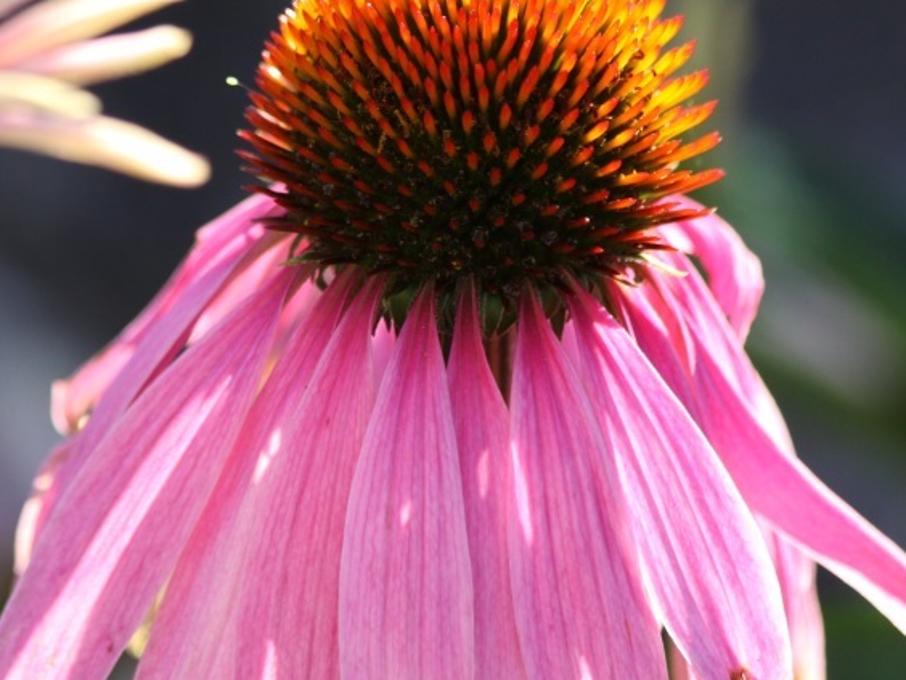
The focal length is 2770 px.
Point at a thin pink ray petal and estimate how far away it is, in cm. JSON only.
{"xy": [686, 528], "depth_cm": 19.7}
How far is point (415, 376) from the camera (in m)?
0.210
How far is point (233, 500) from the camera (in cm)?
20.9
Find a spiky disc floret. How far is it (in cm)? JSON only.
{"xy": [477, 110], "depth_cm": 21.9}
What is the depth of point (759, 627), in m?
0.192
